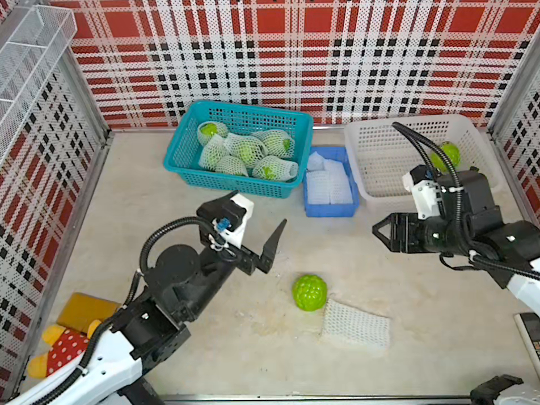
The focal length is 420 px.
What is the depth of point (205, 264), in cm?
59.0
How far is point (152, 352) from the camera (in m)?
0.535
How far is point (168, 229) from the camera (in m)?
0.497
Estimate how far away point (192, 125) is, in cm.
115.8
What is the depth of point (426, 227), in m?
0.664
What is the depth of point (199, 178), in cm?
105.2
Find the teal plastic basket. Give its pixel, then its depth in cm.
(182, 151), 110.2 cm
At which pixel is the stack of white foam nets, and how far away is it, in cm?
(327, 182), 105.8 cm
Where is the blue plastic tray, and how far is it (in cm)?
(338, 153), 112.4 cm
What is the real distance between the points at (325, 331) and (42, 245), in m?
0.685
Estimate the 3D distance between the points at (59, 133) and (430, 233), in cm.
91.5
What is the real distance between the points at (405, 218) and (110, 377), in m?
0.472
